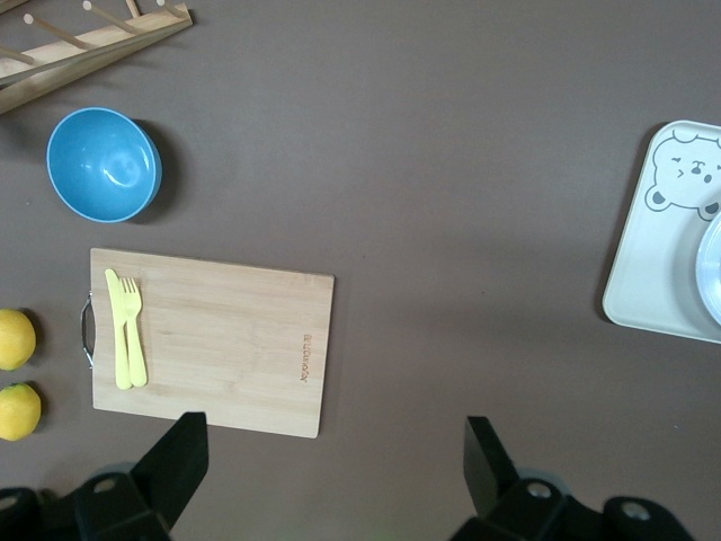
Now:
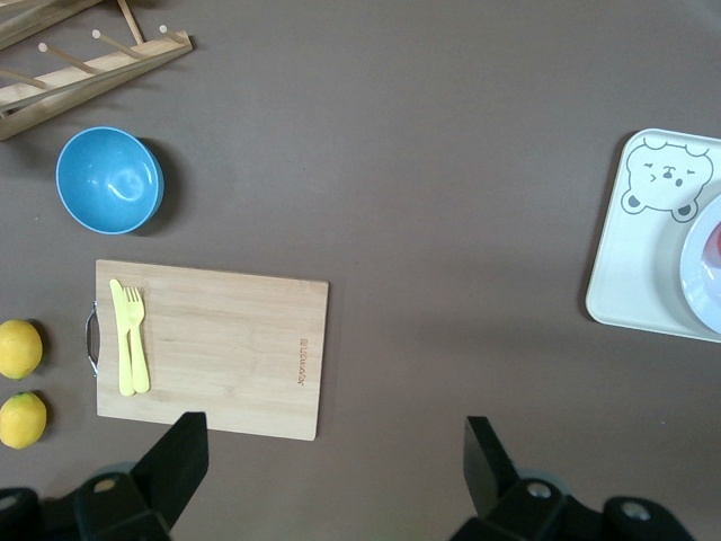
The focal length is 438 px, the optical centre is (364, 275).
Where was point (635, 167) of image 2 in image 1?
[662, 161]
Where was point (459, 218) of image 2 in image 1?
[473, 211]
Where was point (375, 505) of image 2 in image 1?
[378, 503]
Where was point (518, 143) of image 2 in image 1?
[539, 133]
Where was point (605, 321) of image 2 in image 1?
[621, 323]
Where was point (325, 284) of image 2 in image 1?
[330, 278]
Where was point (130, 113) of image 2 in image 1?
[125, 92]
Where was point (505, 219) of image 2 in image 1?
[521, 213]
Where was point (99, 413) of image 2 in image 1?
[95, 406]
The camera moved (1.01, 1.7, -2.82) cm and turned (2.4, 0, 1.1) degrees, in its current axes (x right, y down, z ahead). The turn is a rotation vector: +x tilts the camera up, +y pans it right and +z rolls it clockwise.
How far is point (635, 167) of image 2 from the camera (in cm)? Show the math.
Same point in image 1: (662, 161)
Lens distortion: small
Corrected for the turn = (662, 161) rotated by (-2.4, 0, -1.1) degrees = (657, 175)
Shift in x = 657 - 635 = 22 px
Pixels from centre = 657 - 364 = 293 px
Depth = (focal length × move right - pixels from centre × move ahead) / shift = (438 × 1.01 - 293 × (-2.82)) / 22 = (442.38 - (-826.26)) / 22 = 1268.64 / 22 = 57.7 cm
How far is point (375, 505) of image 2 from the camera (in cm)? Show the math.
Same point in image 1: (378, 503)
Lens distortion: small
Corrected for the turn = (378, 503) rotated by (-2.4, 0, -1.1) degrees = (383, 527)
Shift in y = 527 - 505 = 22 px
Pixels from centre = 527 - 275 = 252 px
Depth = (focal length × move down - pixels from centre × move ahead) / shift = (438 × 1.7 - 252 × (-2.82)) / 22 = (744.6 - (-710.64)) / 22 = 1455.24 / 22 = 66.1 cm
